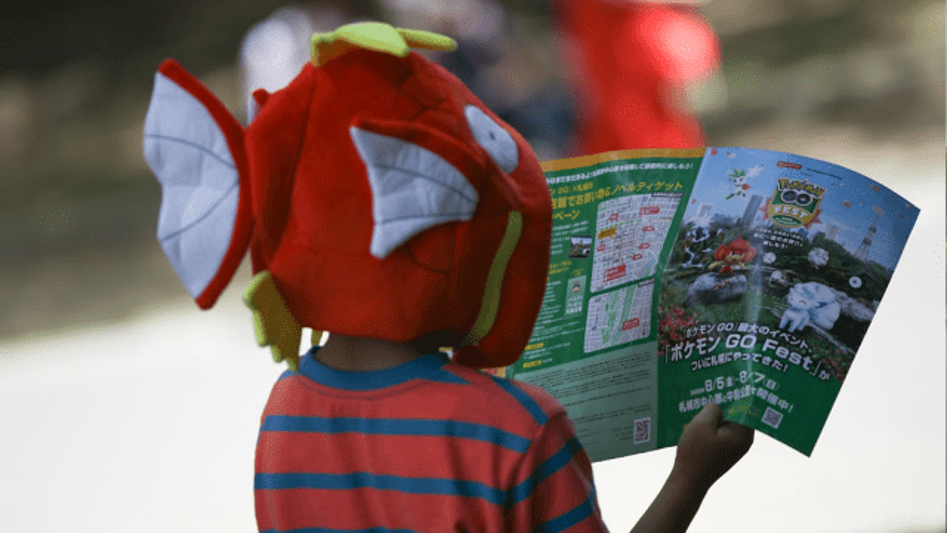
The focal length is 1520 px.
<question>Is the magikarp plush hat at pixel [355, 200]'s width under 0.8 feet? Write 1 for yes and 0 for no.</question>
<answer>0</answer>
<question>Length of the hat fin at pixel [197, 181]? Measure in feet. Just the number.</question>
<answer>0.7</answer>
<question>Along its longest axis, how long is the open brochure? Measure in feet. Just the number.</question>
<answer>1.4</answer>
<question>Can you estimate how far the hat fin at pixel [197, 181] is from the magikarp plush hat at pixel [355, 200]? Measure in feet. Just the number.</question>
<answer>0.5</answer>
